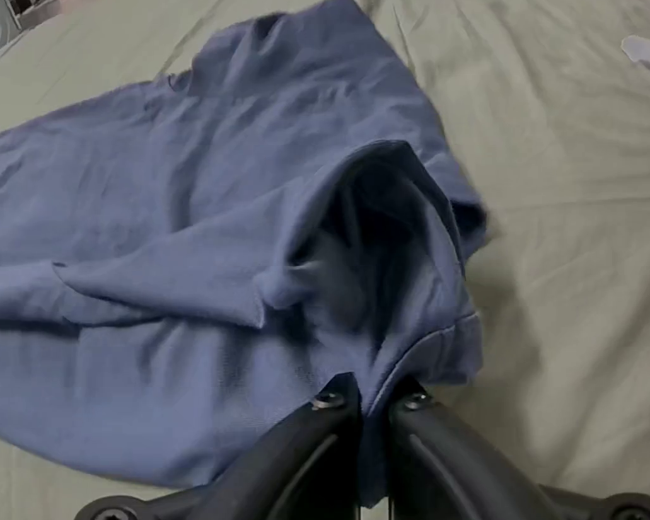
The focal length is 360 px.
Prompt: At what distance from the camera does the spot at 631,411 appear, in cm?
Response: 12.1 centimeters or so.

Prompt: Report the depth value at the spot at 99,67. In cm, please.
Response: Close to 36.7 centimeters.

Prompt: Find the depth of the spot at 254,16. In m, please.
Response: Estimated at 0.364 meters.

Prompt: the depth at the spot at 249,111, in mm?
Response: Looks like 250 millimeters.

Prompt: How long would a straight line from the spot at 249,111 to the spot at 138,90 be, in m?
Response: I'd say 0.138 meters.

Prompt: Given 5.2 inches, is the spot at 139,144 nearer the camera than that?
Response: Nope.

